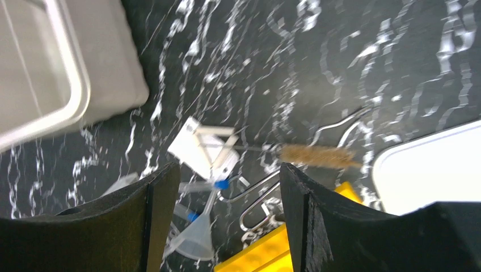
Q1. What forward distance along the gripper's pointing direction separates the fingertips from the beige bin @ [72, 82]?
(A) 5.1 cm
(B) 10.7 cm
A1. B

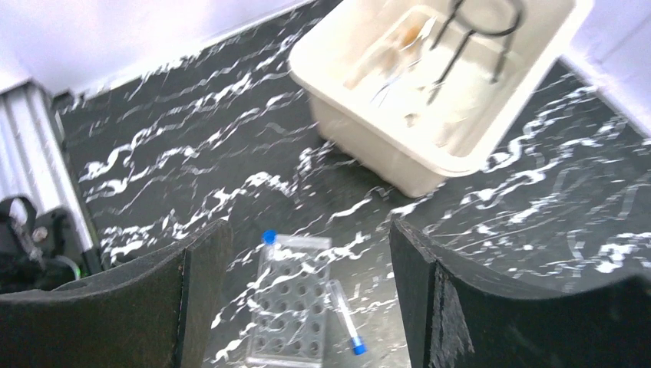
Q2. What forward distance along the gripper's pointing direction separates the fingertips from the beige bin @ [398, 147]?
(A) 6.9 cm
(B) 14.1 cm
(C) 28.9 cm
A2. B

